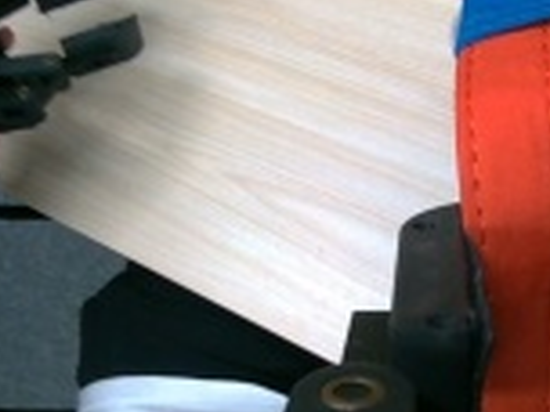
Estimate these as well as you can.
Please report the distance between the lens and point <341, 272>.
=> Estimated at 0.395m.
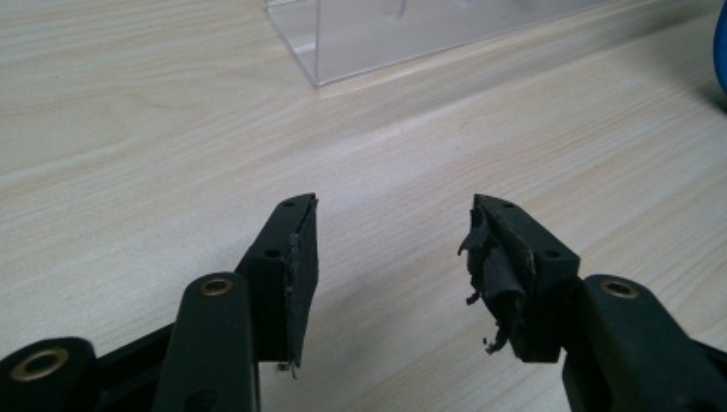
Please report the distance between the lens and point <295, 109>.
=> Estimated at 0.166m.
